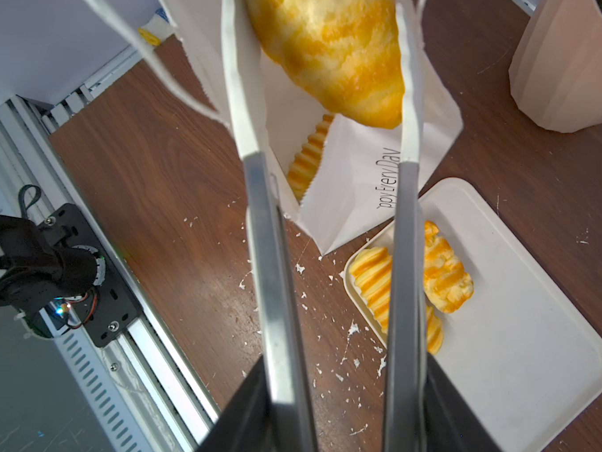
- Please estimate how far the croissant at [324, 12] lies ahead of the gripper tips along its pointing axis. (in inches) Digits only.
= 2.7
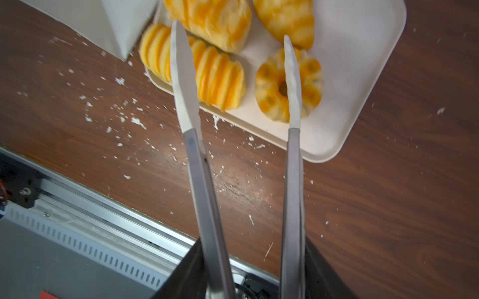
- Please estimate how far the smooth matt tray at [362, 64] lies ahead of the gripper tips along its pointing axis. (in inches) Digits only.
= 8.7
